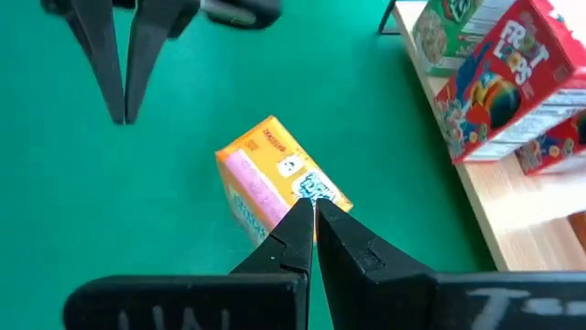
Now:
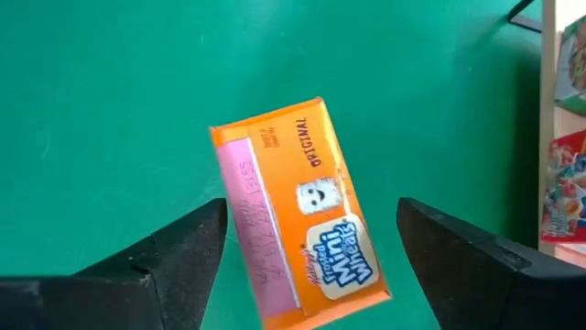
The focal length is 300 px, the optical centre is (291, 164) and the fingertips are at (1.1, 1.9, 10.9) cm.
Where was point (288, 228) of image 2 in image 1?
[281, 189]
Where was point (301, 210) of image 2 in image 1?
[284, 175]
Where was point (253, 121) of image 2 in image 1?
[238, 141]
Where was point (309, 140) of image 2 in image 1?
[275, 138]
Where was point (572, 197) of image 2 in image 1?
[456, 127]
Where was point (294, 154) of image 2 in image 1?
[269, 148]
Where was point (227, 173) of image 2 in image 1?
[235, 172]
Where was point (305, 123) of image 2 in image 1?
[268, 131]
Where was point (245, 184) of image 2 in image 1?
[248, 173]
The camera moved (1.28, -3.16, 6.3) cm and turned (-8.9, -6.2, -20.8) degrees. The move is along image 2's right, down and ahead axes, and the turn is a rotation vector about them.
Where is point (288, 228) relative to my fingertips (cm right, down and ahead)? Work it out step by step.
Match in image 1: (281, 189)
Lens distortion: small
Without the rotation = (281, 189) rotated by (8.9, 6.2, 20.8) degrees = (313, 144)
Parallax in y = 144 - 228 = -84 px
Pixels from centre = 144 - 164 = -20 px
Depth = (focal length × move down - pixels from centre × move ahead) / parallax = (300 × (-3.16) - (-20) × 6.3) / (-84) = (-948 - (-126)) / (-84) = -822 / (-84) = 9.8 cm
Right of the camera = (x - centre x) × depth / focal length = (288 - 291) × 9.8 / 300 = -0.1 cm
Down from the camera = (y - centre y) × depth / focal length = (228 - 164) × 9.8 / 300 = 2.1 cm
Offset = (right, down, depth) - fingertips = (-0.1, 2.1, 9.8) - (1.1, 1.9, 10.9) = (-1.2, 0.2, -1.1) cm
Would closing now pinch that exact spot? yes
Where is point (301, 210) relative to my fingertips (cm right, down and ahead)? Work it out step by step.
Match in image 1: (284, 175)
Lens distortion: small
Without the rotation = (284, 175) rotated by (8.9, 6.2, 20.8) degrees = (321, 132)
Parallax in y = 132 - 210 = -78 px
Pixels from centre = 132 - 164 = -32 px
Depth = (focal length × move down - pixels from centre × move ahead) / parallax = (300 × (-3.16) - (-32) × 6.3) / (-78) = (-948 - (-201.6)) / (-78) = -746.4 / (-78) = 9.6 cm
Right of the camera = (x - centre x) × depth / focal length = (301 - 291) × 9.6 / 300 = 0.3 cm
Down from the camera = (y - centre y) × depth / focal length = (210 - 164) × 9.6 / 300 = 1.5 cm
Offset = (right, down, depth) - fingertips = (0.3, 1.5, 9.6) - (1.1, 1.9, 10.9) = (-0.8, -0.4, -1.3) cm
Would closing now pinch that exact spot? yes
